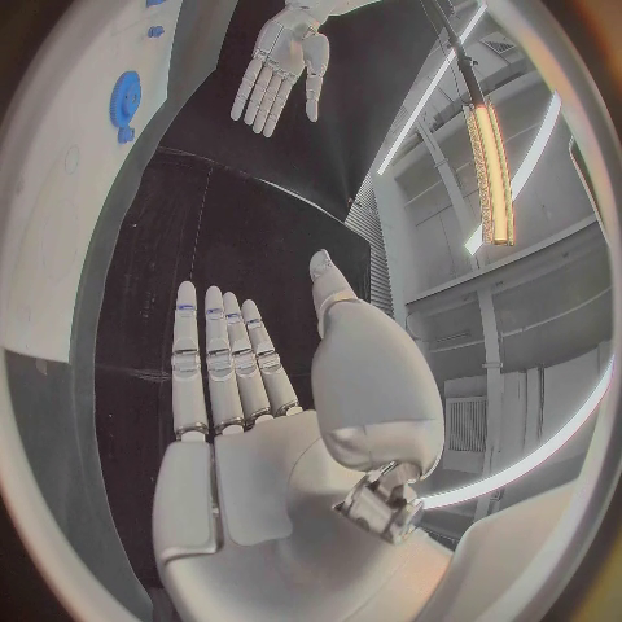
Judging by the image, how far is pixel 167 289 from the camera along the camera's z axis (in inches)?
20.99

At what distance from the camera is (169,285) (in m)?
0.537

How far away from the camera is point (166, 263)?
0.536 metres

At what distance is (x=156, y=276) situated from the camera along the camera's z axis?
0.508m
